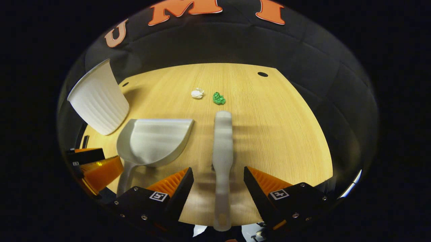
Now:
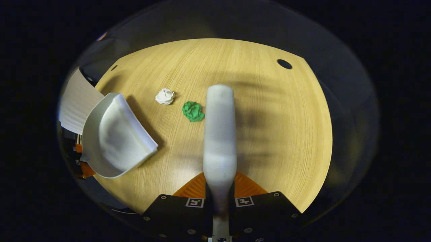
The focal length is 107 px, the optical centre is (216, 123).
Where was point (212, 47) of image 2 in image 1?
[214, 69]
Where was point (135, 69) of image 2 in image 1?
[156, 83]
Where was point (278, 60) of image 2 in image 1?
[258, 73]
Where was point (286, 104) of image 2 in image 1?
[270, 93]
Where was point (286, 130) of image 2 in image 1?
[275, 105]
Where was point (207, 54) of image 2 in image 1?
[213, 74]
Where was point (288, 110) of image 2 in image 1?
[272, 96]
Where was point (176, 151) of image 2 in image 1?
[212, 122]
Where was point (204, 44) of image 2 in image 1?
[208, 68]
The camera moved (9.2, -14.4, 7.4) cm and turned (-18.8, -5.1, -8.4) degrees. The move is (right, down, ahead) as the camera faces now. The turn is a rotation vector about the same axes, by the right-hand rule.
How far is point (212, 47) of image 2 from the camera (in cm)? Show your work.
Same point in image 1: (214, 69)
Lens distortion: too large to triangulate
Depth by eye ≈ 26.1 cm
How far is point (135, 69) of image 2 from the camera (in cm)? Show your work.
Same point in image 1: (156, 83)
Lens distortion: too large to triangulate
Depth by eye ≈ 25.1 cm
